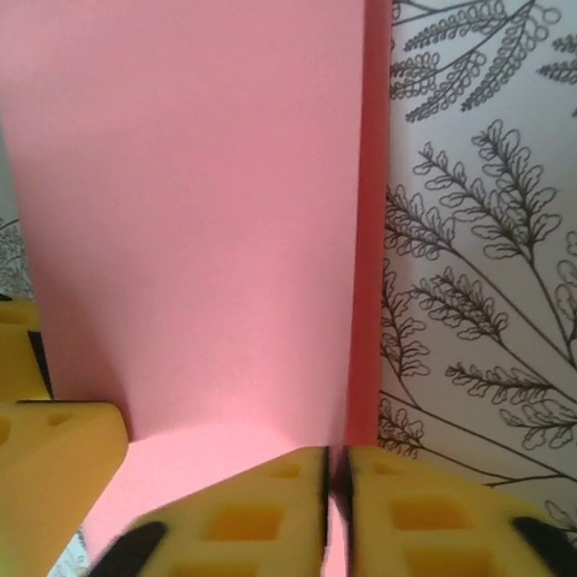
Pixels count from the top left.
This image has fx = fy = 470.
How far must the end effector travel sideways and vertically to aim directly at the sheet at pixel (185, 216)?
left: 31 millimetres, then up: 44 millimetres

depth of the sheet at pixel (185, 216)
about 98 millimetres

